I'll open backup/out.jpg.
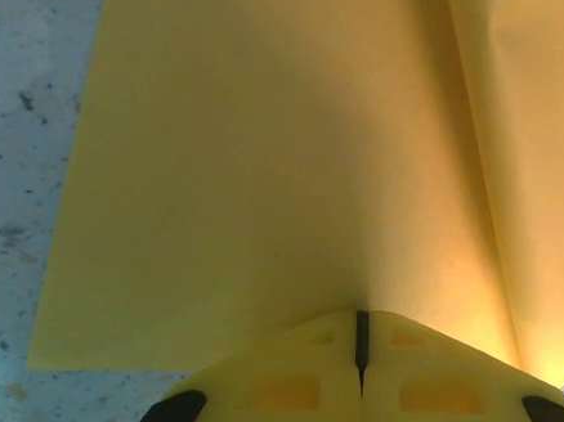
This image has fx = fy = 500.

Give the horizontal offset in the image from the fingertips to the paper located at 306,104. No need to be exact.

1 cm left.

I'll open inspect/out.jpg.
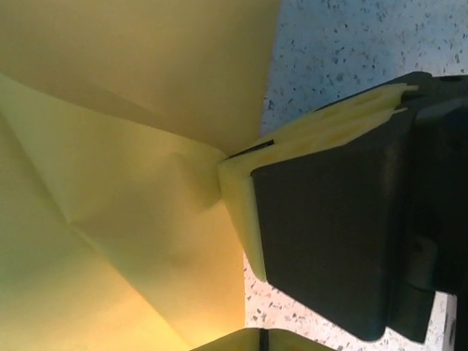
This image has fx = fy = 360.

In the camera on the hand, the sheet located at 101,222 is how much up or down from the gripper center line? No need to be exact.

2 cm up.

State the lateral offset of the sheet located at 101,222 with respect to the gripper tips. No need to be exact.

5 cm left.

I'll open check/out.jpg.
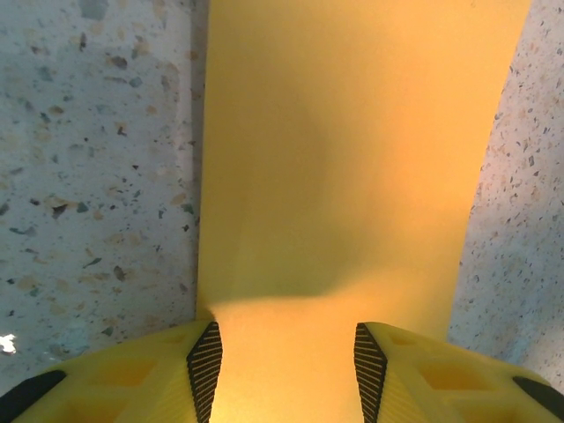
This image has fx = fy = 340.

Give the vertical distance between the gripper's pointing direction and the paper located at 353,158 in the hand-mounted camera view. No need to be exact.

4 cm up.

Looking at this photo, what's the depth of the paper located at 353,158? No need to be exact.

Approximately 10 cm.

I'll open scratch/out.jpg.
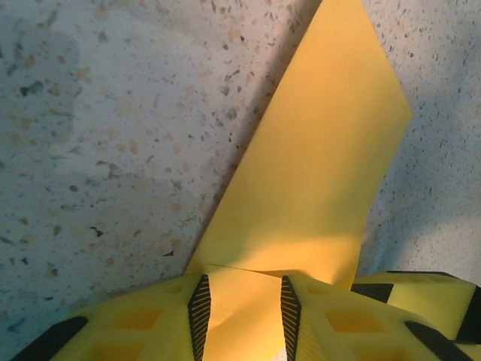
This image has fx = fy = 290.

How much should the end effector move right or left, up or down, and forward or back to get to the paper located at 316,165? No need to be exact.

3 cm right, 3 cm up, 4 cm forward.

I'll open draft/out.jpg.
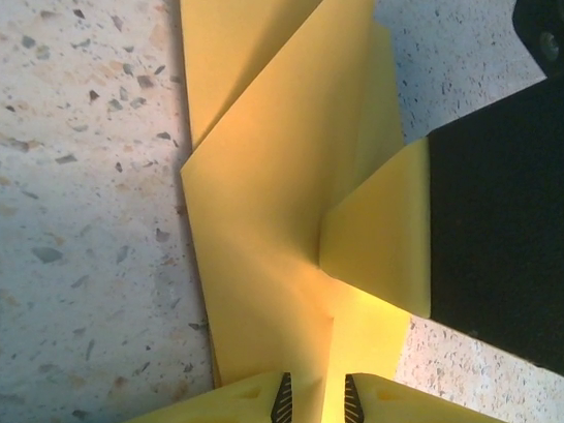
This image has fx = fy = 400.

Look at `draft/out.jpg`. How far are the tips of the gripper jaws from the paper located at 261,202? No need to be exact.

Approximately 5 cm.

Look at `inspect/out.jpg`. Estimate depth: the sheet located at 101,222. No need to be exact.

Approximately 11 cm.

